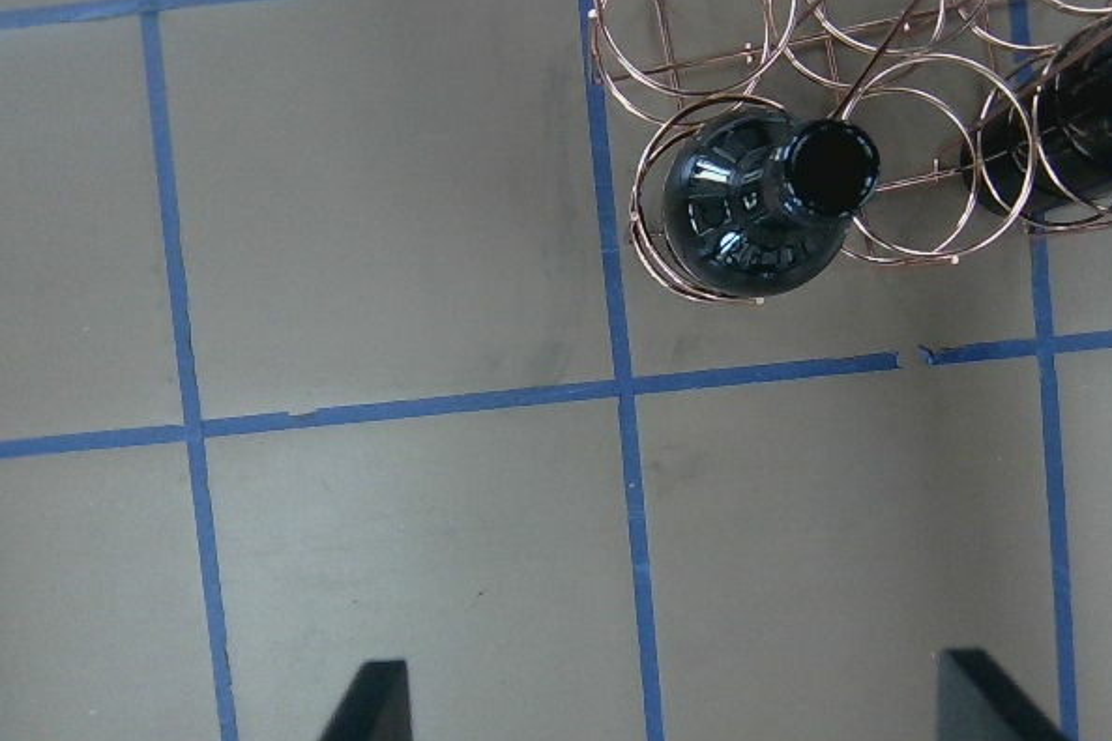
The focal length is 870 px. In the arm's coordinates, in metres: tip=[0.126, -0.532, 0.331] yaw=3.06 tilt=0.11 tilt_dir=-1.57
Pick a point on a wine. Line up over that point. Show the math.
Wine: pixel (740, 225)
Going straight down, the gripper lands at: (632, 466)
Offset right in the picture ≈ 0.035 m
Offset up in the picture ≈ 0.105 m
Picture right, in the arm's axes = (cos(yaw), sin(yaw)) = (cos(3.06), sin(3.06)) = (-0.997, 0.082)
Picture up, in the arm's axes = (-sin(yaw), cos(yaw)) = (-0.082, -0.997)
Move = offset right · picture right + offset up · picture up = 0.035 · (-0.997, 0.082) + 0.105 · (-0.082, -0.997) = (-0.044, -0.102) m
Goal = tip + move = (0.126, -0.532) + (-0.044, -0.102) = (0.082, -0.634) m
Distance to move = √((-0.044)² + (-0.102)²) = 0.111 m
Already lined up (within 0.02 m)? 0.111 ≥ 0.02, so no
